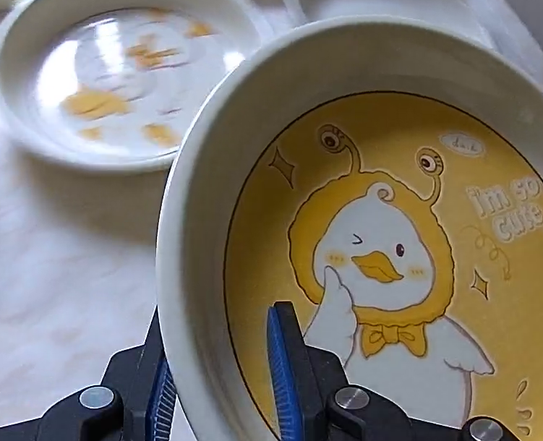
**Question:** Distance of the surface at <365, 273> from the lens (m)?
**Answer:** About 0.143 metres

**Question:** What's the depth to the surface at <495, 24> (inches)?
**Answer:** About 12.7 inches

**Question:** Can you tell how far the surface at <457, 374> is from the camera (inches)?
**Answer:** About 5.4 inches

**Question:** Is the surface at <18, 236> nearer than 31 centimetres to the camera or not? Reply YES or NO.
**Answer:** YES

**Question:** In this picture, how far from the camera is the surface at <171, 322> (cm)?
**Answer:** About 9.5 centimetres

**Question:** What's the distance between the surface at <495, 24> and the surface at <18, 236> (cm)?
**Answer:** About 38.5 centimetres

